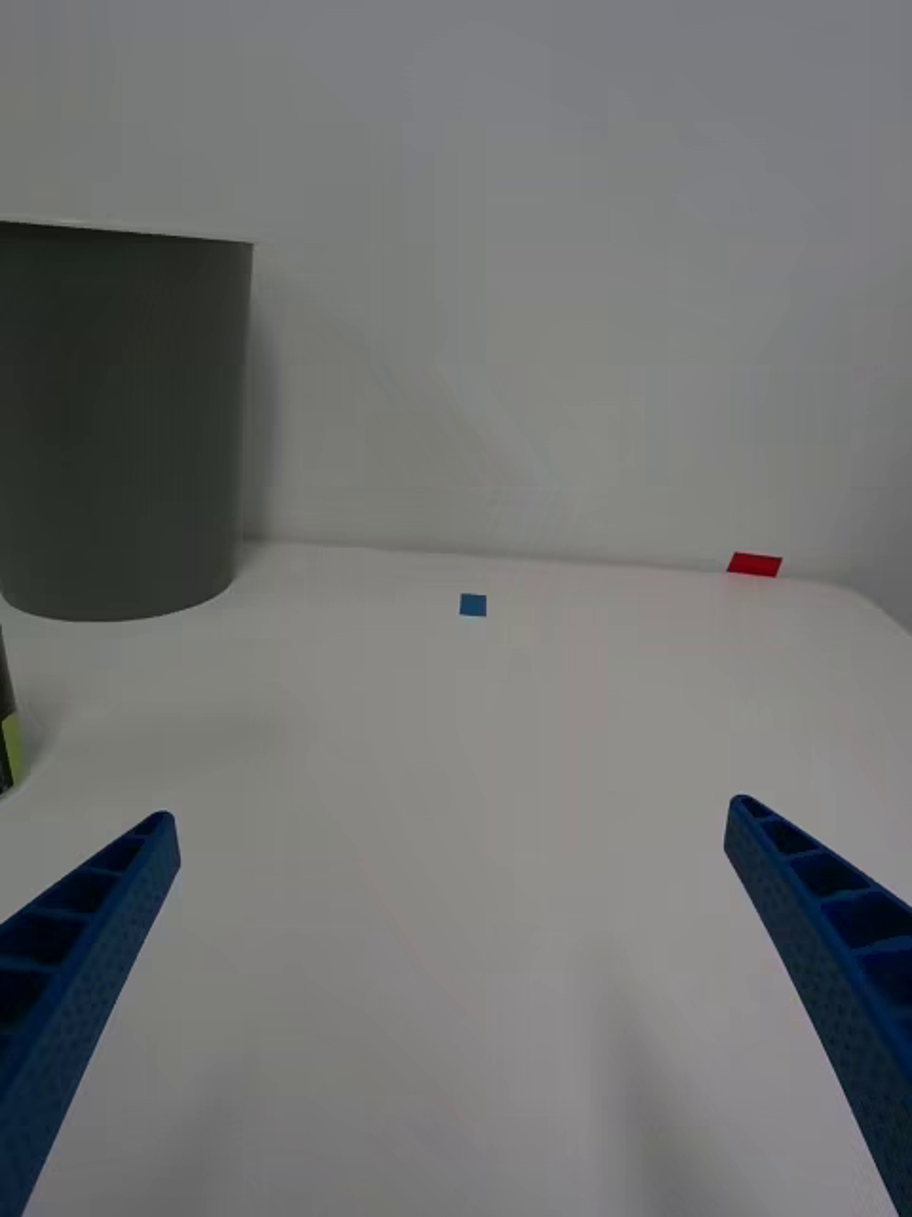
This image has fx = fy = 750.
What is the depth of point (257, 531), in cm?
67.1
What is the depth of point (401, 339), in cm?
58.2
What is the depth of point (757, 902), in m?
0.136
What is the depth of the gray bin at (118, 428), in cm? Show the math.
Actual size ≈ 24.2 cm
Opposite edges: (126, 232), (126, 620)
Size in pixels = 620 - 232 = 388 px
Depth = focal length × actual size / size in pixels = 750 × 24.2 / 388 = 46.8 cm
